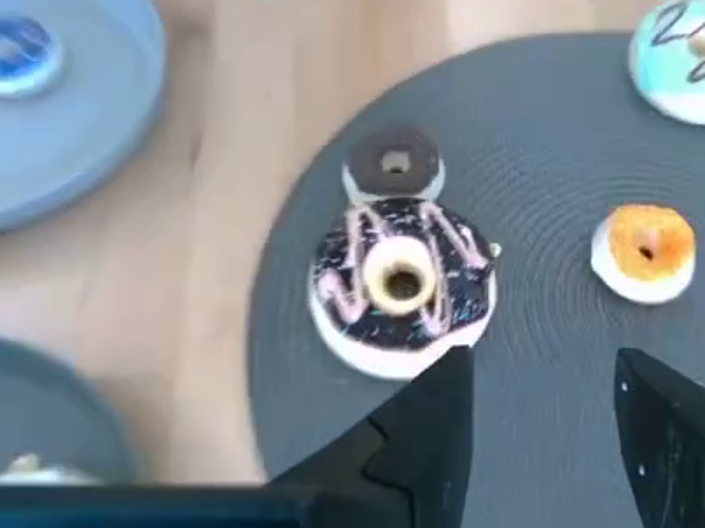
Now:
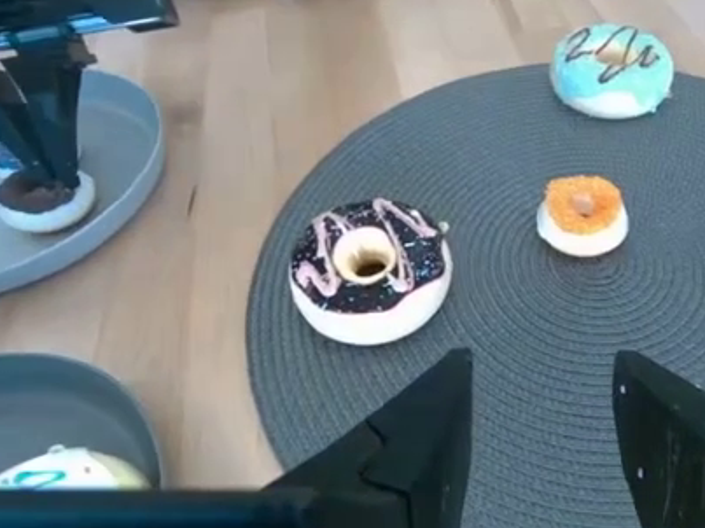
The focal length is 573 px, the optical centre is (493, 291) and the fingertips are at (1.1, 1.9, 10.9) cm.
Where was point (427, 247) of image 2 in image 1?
[473, 282]
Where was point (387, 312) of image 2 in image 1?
[414, 353]
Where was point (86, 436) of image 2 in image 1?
[58, 436]
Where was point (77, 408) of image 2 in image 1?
[50, 401]
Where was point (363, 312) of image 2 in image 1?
[387, 347]
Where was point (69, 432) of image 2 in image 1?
[36, 431]
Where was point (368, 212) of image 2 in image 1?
[412, 218]
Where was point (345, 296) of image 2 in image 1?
[369, 325]
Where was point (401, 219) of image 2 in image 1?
[449, 237]
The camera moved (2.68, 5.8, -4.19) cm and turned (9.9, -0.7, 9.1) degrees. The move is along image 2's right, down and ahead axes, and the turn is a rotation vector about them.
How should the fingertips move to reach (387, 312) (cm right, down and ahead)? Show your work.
Match in image 1: (414, 353)
Lens distortion: small
With the camera's turn undone = (414, 353) rotated by (-9.9, 0.7, -9.1) degrees = (438, 467)
Parallax in y = 467 - 312 = 155 px
Pixels from centre = 467 - 291 = 176 px
Depth = (focal length × move down - pixels from centre × move ahead) / parallax = (573 × 5.8 - 176 × (-4.19)) / 155 = (3323.4 - (-737.44)) / 155 = 4060.84 / 155 = 26.2 cm
Right of the camera = (x - centre x) × depth / focal length = (387 - 493) × 26.2 / 573 = -4.8 cm
Down from the camera = (y - centre y) × depth / focal length = (312 - 291) × 26.2 / 573 = 1.0 cm
Offset = (right, down, depth) - fingertips = (-4.8, 1.0, 26.2) - (1.1, 1.9, 10.9) = (-5.9, -0.9, 15.3) cm
Between the fingers? no
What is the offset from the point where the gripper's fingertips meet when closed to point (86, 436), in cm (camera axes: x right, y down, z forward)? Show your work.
Match in image 1: (58, 436)
Lens distortion: small
With the camera's turn undone = (58, 436) rotated by (-9.9, 0.7, -9.1) degrees = (76, 618)
Parallax in y = 618 - 436 = 182 px
Pixels from centre = 618 - 291 = 327 px
Depth = (focal length × move down - pixels from centre × move ahead) / parallax = (573 × 5.8 - 327 × (-4.19)) / 182 = (3323.4 - (-1370.13)) / 182 = 4693.53 / 182 = 25.8 cm
Right of the camera ≈ -18.6 cm
Down from the camera ≈ 6.6 cm
Offset = (right, down, depth) - fingertips = (-18.6, 6.6, 25.8) - (1.1, 1.9, 10.9) = (-19.7, 4.7, 14.9) cm
Between the fingers? no
